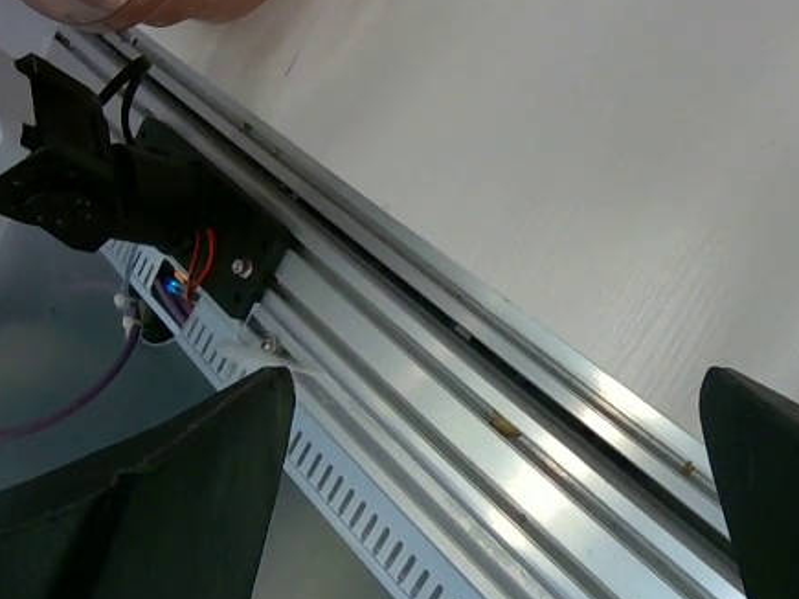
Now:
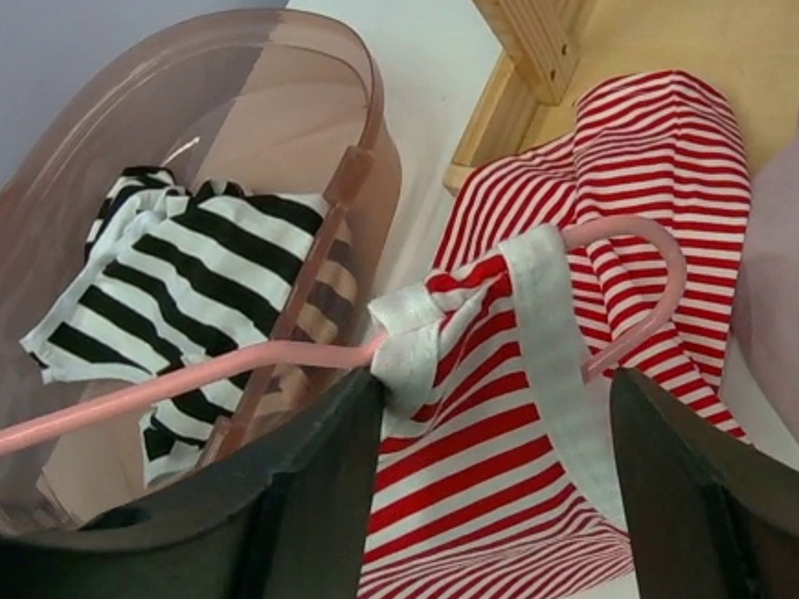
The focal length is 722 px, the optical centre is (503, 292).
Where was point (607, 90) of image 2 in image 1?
out of view
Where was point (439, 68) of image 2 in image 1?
out of view
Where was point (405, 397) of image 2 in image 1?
moved
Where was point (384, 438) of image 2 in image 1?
moved
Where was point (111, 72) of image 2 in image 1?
out of view
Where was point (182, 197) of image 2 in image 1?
out of view
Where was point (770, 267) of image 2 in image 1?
out of view
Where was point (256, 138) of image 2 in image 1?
out of view
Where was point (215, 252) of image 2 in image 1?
out of view
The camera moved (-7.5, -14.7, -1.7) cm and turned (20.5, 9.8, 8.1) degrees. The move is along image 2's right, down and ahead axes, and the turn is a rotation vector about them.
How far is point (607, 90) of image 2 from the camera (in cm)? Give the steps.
Same point in image 1: out of view, so can't triangulate
Depth ≈ 45.6 cm
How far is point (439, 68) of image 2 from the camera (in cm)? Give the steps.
Same point in image 1: out of view, so can't triangulate
Depth ≈ 60.6 cm
